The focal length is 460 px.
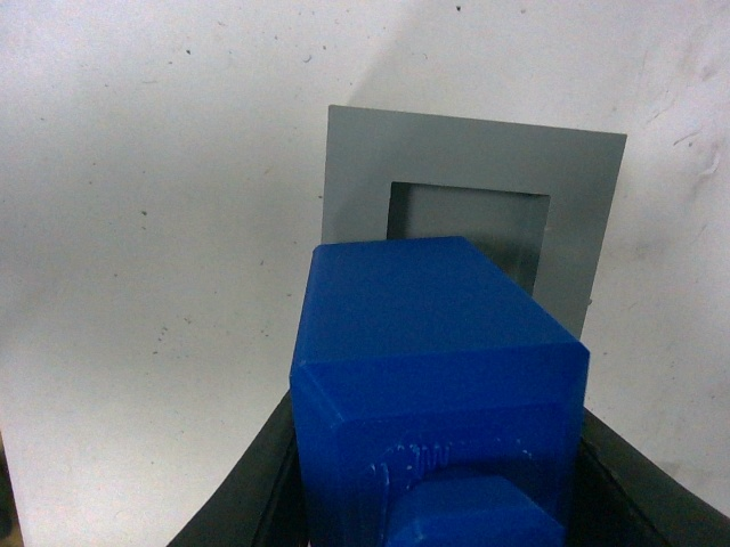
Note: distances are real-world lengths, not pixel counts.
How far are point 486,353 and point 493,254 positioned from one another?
3.79 inches

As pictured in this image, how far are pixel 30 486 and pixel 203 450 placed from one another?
0.316ft

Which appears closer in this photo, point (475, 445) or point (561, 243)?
point (475, 445)

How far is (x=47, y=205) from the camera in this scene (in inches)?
8.04

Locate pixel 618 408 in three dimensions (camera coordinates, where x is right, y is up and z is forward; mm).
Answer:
(144, -74, 256)

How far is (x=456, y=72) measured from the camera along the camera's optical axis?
0.200m

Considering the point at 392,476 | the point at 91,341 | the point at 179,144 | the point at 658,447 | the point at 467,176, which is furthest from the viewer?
the point at 658,447

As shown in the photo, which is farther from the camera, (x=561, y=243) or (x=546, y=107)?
(x=546, y=107)

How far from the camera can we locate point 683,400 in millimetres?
257

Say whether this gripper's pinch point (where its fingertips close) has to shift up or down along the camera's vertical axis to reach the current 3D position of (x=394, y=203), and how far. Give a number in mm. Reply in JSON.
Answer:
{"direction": "up", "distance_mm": 47}

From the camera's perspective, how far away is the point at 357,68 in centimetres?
19.7

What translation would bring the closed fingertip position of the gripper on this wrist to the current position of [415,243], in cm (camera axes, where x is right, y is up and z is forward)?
(0.7, 3.3, 3.1)

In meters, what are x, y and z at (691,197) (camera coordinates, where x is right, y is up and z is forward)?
(0.162, 0.040, 0.223)

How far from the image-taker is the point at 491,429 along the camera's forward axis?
6.7cm

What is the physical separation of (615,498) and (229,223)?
185 millimetres

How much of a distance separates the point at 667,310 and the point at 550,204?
0.149 m

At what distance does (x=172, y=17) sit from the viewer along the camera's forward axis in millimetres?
187

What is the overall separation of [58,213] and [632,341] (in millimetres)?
294

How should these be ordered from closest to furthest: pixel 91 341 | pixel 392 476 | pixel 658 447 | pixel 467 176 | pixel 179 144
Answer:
pixel 392 476
pixel 467 176
pixel 179 144
pixel 91 341
pixel 658 447

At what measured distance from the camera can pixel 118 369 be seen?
0.228m

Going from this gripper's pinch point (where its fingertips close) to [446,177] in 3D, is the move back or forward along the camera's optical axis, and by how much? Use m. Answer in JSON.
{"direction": "forward", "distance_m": 0.037}

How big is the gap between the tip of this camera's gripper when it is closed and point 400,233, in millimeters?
65

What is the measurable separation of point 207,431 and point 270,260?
0.102m

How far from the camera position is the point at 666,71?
20.5 cm

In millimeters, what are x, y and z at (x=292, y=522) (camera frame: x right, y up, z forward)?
(-12, -40, 75)

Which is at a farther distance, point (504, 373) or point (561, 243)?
point (561, 243)

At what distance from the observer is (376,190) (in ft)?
0.453
